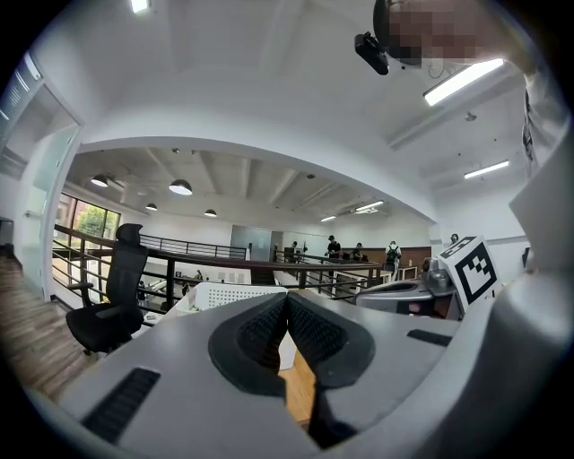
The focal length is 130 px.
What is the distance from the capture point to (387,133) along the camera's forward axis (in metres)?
2.109

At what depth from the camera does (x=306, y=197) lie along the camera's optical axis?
571.1cm

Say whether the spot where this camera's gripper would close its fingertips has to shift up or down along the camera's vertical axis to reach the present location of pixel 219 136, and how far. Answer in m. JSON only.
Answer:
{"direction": "up", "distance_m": 1.019}

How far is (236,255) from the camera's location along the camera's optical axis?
6.252 m

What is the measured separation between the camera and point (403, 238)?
397.5 cm

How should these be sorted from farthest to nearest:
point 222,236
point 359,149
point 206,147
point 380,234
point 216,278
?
point 222,236
point 216,278
point 380,234
point 359,149
point 206,147

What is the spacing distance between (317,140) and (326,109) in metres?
0.896

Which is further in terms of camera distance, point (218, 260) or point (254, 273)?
point (254, 273)

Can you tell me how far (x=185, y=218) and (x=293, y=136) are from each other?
641.6 centimetres

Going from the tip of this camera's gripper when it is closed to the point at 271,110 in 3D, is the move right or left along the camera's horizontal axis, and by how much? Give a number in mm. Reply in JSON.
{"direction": "left", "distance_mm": 192}

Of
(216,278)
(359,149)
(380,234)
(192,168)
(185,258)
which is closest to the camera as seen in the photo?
(185,258)

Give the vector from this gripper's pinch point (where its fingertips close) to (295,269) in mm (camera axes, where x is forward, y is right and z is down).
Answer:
(1214, 98, 370)

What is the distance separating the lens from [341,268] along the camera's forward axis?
1.511 m

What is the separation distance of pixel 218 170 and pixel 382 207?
6.387 m

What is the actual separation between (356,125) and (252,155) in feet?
6.942

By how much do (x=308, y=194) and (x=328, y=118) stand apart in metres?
3.629

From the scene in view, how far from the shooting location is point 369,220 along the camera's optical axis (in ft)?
17.010

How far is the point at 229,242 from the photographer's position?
6201 mm

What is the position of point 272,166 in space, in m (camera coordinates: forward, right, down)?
(4.126, -0.411, -1.975)

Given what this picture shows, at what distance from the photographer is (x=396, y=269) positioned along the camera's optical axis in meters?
3.232

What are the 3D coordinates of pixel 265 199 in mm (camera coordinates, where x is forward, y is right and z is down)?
(6397, -961, -1353)

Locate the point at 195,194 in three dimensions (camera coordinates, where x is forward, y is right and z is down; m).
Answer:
(5.682, -4.233, -1.550)

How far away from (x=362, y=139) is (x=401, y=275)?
4.116 m

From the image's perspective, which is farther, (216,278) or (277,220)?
(277,220)

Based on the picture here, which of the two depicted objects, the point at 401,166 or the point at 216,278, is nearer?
the point at 401,166

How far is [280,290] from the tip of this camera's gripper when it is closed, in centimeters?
49.3

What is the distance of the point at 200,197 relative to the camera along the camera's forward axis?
575.0 centimetres
